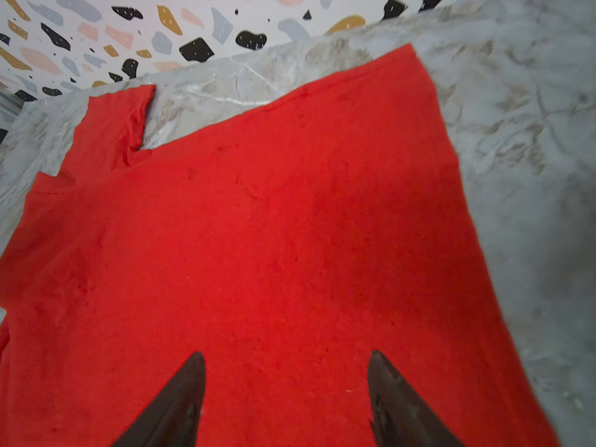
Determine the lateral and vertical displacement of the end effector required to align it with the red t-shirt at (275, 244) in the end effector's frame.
Left 0.8 centimetres / down 3.8 centimetres
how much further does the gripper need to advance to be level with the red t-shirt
14.2 centimetres
